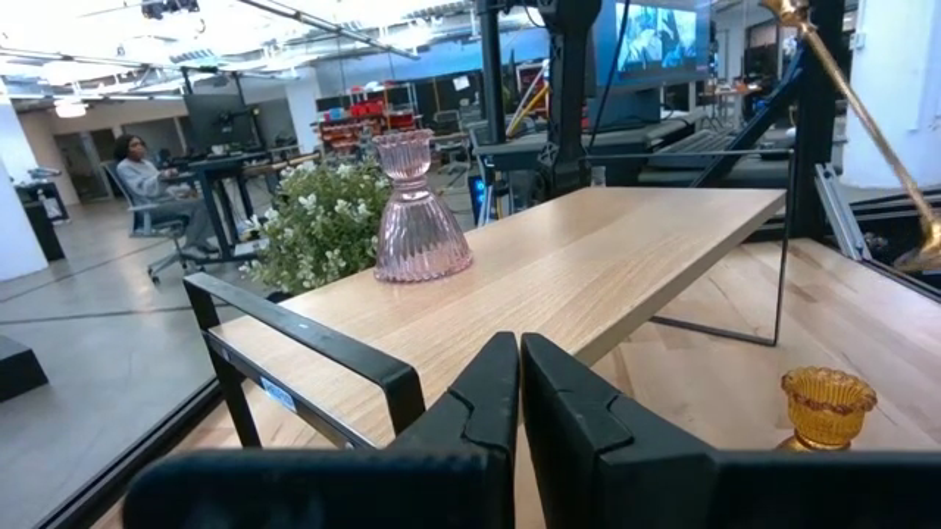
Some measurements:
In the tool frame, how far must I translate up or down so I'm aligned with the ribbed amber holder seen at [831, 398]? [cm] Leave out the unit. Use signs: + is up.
-9.0
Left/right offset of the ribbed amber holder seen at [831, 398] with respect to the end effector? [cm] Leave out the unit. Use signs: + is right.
17.2
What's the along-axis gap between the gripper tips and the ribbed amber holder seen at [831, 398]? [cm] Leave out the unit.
10.8
